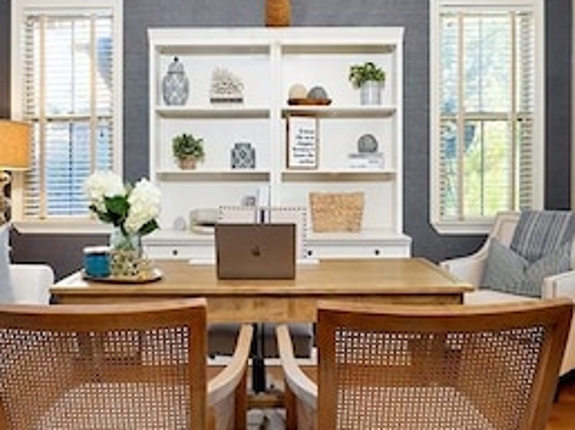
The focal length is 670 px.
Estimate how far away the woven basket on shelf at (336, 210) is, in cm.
463.3
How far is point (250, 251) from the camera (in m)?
2.62
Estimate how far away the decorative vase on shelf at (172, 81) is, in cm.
459.8
